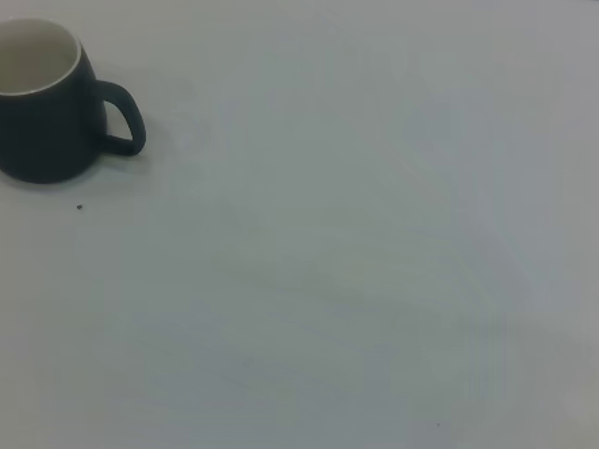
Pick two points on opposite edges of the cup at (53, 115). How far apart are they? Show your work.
True span ≈ 10.8 cm
Opposite edges: (19, 20), (75, 175)
Span in pixels = √((75 - 19)² + (175 - 20)²) = 165 px
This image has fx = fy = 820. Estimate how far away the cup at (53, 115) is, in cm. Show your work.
Distance = focal length · true span / span in pixels = 820 · 10.8 / 165 = 53.7 cm
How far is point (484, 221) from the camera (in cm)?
57.0
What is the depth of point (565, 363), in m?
0.512
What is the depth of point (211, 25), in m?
0.677
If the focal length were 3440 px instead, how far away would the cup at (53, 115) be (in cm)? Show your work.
Distance = focal length · true span / span in pixels = 3440 · 10.8 / 165 = 225.2 cm
